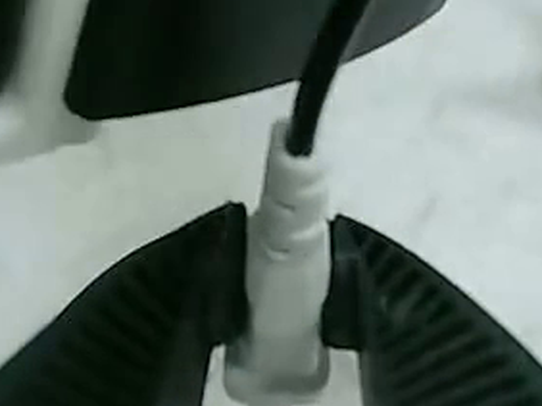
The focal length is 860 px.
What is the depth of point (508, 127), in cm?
29.9
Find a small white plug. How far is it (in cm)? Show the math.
Location: (277, 366)
Endpoints: (246, 270), (329, 272)
Span in the image = √((329 − 246)² + (272 − 270)²) = 83 px
True span ≈ 1.2 cm
Depth = focal length × true span / span in the image = 860 × 1.2 / 83 = 12.4 cm
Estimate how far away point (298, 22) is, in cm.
11.0
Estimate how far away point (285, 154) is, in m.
0.114
